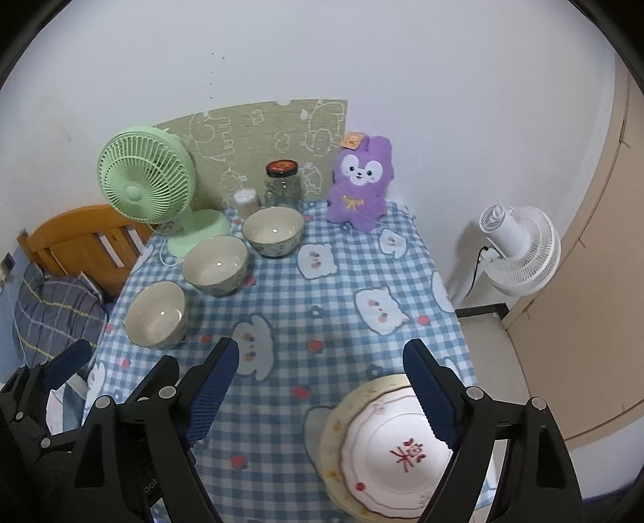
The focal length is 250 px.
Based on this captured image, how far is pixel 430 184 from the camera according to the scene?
61.7cm

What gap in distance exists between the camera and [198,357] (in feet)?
1.191

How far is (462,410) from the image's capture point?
0.064 metres

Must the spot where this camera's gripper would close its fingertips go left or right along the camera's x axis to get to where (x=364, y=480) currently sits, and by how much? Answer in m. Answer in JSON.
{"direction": "right", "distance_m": 0.051}

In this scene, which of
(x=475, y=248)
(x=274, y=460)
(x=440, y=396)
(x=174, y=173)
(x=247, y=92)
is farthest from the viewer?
(x=475, y=248)

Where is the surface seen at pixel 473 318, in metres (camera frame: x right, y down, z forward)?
(0.890, 0.244, 1.235)

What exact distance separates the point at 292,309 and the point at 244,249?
0.139m

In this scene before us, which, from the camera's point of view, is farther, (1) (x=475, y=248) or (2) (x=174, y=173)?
(1) (x=475, y=248)

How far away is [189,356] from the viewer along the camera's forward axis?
362mm

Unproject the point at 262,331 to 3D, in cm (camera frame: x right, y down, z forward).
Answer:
(-9.7, 9.2, 40.0)

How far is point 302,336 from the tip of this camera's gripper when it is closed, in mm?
274

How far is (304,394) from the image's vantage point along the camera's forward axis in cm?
33.1

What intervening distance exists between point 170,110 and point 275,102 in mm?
257

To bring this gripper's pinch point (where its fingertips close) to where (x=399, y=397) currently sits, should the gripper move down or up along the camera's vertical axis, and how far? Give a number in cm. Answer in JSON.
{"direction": "down", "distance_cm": 12.0}

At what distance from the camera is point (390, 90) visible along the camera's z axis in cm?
42.5

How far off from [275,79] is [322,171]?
0.264 metres

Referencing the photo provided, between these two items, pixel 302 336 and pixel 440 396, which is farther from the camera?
pixel 302 336

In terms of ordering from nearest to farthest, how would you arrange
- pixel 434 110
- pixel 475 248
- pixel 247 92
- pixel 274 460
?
pixel 274 460
pixel 247 92
pixel 434 110
pixel 475 248

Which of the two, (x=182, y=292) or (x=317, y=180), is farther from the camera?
(x=317, y=180)

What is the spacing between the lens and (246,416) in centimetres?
30.5

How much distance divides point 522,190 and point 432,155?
41.4cm

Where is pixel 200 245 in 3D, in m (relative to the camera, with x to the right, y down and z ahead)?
(-0.233, -0.061, 0.443)

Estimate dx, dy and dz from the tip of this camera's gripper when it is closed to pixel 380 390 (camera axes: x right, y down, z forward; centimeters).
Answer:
(7.8, 11.2, 16.5)

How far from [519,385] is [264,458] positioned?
1.386 metres

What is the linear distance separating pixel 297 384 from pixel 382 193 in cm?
42.9

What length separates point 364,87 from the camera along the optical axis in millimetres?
423

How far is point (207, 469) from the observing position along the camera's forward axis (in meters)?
0.243
